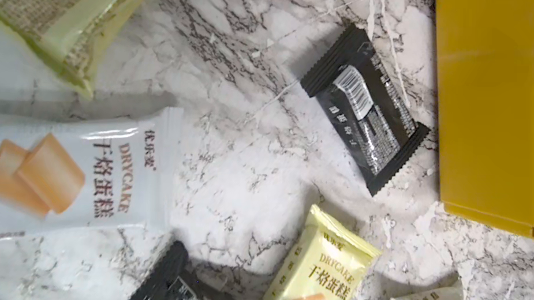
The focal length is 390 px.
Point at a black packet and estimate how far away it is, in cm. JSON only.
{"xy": [349, 84], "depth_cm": 20.1}
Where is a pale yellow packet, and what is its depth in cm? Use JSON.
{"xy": [68, 10], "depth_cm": 14.1}
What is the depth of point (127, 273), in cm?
17.8
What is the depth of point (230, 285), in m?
0.201
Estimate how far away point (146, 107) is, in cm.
17.8
